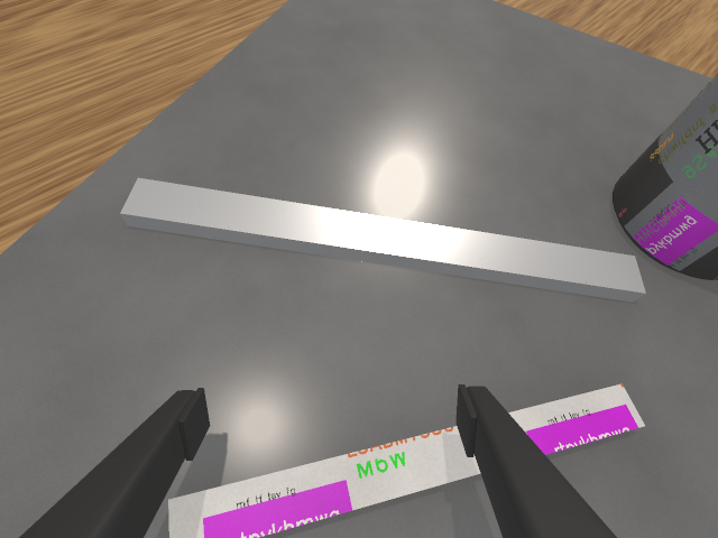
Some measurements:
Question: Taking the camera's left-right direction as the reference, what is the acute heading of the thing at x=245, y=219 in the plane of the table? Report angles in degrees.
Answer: 6°

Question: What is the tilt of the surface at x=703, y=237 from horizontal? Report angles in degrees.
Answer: 90°

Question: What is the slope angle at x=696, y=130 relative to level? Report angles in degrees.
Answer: 90°

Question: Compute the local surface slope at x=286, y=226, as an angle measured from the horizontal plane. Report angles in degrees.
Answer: 0°

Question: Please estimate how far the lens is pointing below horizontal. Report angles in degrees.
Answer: 58°

